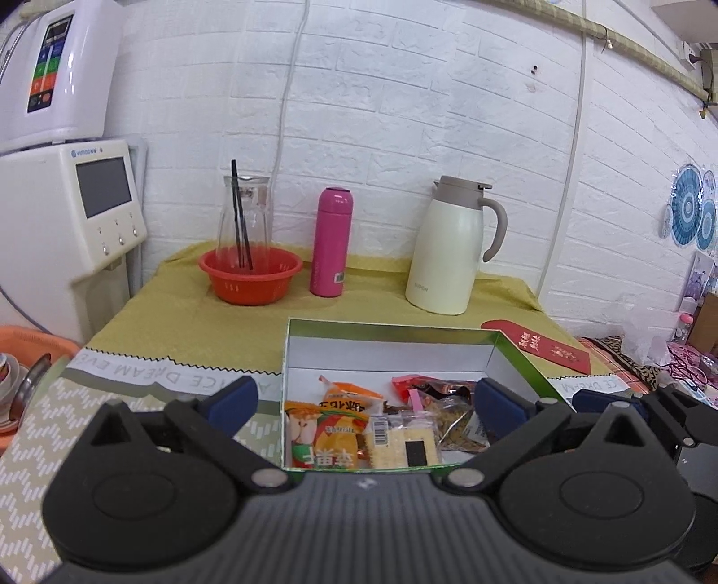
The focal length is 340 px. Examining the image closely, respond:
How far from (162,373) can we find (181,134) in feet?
1.620

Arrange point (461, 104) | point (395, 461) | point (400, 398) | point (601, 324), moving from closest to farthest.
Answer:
point (395, 461) < point (400, 398) < point (461, 104) < point (601, 324)

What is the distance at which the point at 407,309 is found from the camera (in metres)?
0.642

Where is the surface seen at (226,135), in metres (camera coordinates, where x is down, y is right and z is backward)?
(-0.323, -0.284, -0.561)

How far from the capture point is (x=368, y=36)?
51.8 cm

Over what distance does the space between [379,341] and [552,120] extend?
678mm

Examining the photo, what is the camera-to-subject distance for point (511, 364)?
1.308ft

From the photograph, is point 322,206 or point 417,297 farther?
point 417,297

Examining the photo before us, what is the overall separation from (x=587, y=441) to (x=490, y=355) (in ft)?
1.315

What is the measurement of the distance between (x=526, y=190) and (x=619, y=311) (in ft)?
1.933

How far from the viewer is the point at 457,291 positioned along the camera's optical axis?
24.89 inches

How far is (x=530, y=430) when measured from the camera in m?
0.075

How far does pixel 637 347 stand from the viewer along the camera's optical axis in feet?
2.342

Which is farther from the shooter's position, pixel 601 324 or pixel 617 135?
pixel 601 324

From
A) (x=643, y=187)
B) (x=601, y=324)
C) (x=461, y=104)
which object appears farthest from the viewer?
(x=601, y=324)

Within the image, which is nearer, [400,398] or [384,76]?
[400,398]

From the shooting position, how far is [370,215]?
26.53 inches

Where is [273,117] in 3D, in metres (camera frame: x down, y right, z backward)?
(-0.354, -0.189, -0.564)

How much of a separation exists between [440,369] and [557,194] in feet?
1.898

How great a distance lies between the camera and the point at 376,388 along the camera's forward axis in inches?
15.42

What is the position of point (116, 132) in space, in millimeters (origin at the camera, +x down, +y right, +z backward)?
(-359, -548, -498)

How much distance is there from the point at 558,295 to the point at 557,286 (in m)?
0.028

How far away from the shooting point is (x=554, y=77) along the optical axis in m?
0.584
